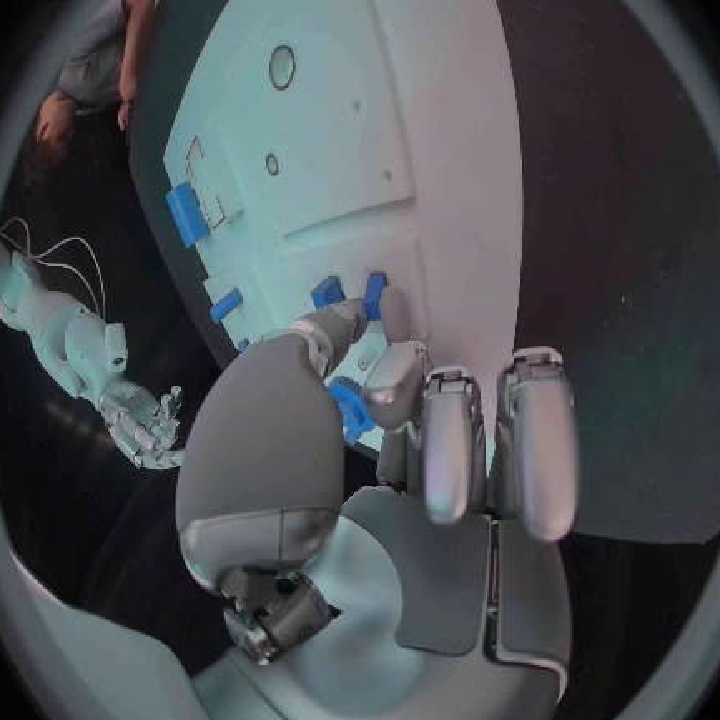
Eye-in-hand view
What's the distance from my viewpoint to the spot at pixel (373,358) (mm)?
174 millimeters

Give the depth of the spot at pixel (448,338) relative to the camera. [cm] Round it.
13 centimeters

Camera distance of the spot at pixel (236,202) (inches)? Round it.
6 inches

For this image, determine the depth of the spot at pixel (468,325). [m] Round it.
0.12 meters

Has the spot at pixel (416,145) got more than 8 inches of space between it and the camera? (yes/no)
no

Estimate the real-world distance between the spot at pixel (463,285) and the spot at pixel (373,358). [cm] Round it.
8 centimeters

